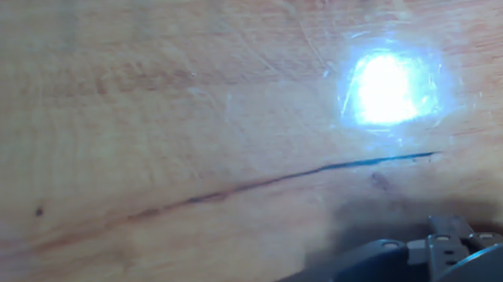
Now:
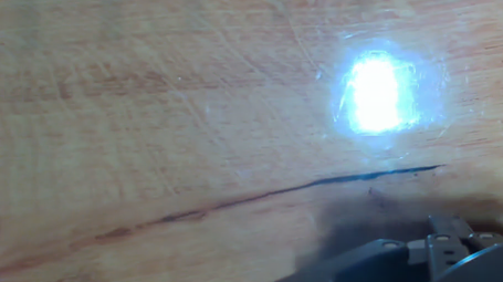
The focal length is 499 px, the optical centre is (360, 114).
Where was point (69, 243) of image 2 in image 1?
[105, 222]
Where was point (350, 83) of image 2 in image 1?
[355, 79]
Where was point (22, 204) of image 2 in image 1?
[63, 187]
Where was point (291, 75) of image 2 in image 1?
[302, 72]
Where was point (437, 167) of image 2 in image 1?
[433, 153]
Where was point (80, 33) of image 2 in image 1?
[114, 36]
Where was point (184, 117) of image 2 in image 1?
[206, 110]
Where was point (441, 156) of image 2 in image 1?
[437, 144]
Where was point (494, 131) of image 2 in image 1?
[485, 120]
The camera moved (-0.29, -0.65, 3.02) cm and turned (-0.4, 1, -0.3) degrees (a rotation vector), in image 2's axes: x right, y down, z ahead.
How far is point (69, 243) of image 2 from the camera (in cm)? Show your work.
In image 1: (105, 222)
Lens distortion: small
Without the rotation = (105, 222) rotated by (0.4, -1, 0.3) degrees = (94, 218)
Shift in x = 94 - 69 = 25 px
Pixels from centre = 94 - 360 = -266 px
Depth = (focal length × move right - pixels from centre × move ahead) / shift = (499 × (-0.29) - (-266) × 3.02) / 25 = (-144.71 - (-803.32)) / 25 = 658.61 / 25 = 26.3 cm
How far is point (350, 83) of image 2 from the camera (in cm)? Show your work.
In image 1: (355, 79)
Lens distortion: small
Without the rotation = (355, 79) rotated by (0.4, -1, 0.3) degrees = (346, 75)
Shift in y = 75 - 83 = -8 px, too small to triangulate
Estimated depth ≈ 26.5 cm
